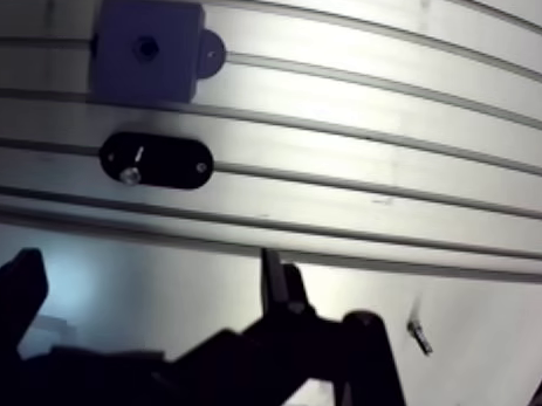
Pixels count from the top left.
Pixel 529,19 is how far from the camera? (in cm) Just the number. 38.7
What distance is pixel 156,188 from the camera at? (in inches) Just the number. 16.2
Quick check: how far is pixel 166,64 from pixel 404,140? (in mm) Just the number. 240
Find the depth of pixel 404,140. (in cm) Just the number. 42.7
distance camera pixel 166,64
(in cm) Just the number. 31.1
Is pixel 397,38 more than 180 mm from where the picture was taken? Yes.
